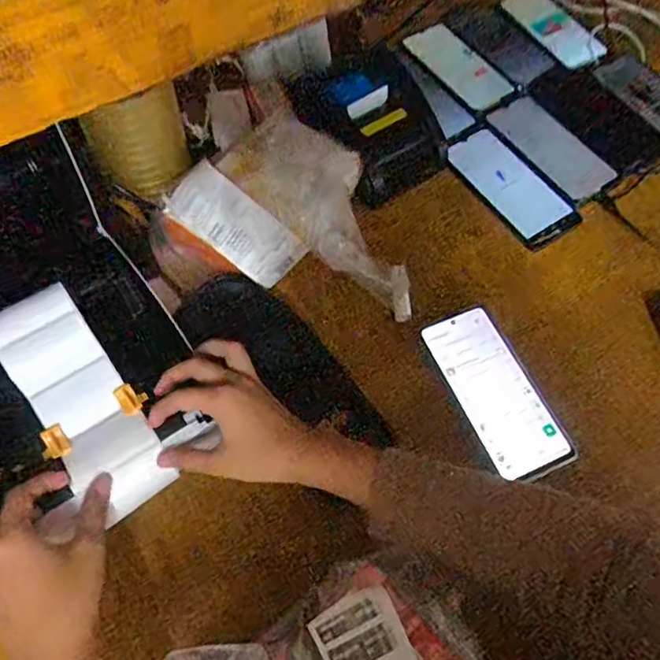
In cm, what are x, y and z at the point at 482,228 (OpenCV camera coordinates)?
(16.6, -11.1, 61.2)

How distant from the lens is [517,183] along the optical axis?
63.1 cm

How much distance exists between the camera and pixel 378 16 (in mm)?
724

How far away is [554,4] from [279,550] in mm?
792

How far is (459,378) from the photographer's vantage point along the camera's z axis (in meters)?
0.525

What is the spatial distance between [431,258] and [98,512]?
401 millimetres

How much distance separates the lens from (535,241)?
61.2 cm

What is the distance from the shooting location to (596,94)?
28.88 inches

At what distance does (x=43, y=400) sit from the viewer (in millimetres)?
416

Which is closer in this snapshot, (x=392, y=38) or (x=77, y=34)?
(x=77, y=34)

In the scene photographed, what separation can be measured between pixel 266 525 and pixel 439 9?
671mm

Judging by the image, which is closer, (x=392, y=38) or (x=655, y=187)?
(x=655, y=187)

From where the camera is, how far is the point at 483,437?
500 mm

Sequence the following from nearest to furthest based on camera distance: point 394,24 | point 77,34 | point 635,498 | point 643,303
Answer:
point 77,34
point 635,498
point 643,303
point 394,24

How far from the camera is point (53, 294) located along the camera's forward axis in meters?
0.415

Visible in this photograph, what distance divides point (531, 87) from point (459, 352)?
385 mm

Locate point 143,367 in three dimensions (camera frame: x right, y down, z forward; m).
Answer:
(-0.173, 0.035, 0.521)

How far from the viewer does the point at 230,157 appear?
537mm

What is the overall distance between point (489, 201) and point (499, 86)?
0.185 meters

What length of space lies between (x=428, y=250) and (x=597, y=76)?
0.361 metres

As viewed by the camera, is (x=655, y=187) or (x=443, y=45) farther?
(x=443, y=45)

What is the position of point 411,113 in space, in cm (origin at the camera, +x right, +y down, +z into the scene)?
(8.9, -23.7, 61.4)

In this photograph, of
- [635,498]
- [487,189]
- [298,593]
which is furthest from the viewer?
[487,189]
